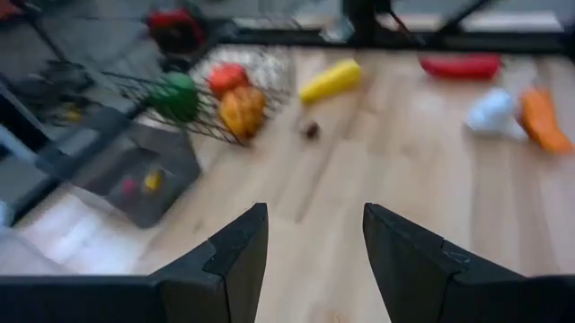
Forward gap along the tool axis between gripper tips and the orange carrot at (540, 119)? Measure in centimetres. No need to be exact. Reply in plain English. That'd be 27 centimetres.
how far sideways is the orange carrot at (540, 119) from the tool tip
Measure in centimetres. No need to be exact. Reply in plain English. My estimate is 31 centimetres to the right.
